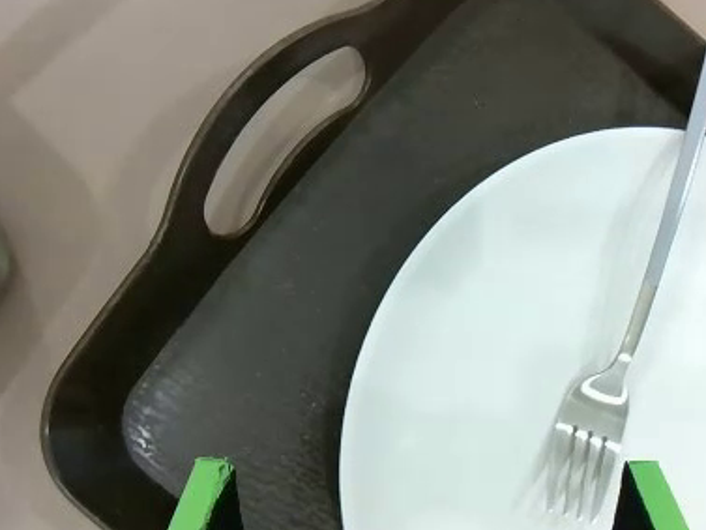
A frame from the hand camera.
**Question:** What depth would a depth sensor at the camera report for the spot at pixel (588, 238) in millimetres?
**Answer:** 251 millimeters

**Question:** What's the distance to the spot at pixel (703, 238) from the camera position in millimetres?
**Answer:** 254 millimeters

**Question:** Which is closer: the spot at pixel (117, 321), the spot at pixel (201, 502)?
**Answer:** the spot at pixel (201, 502)

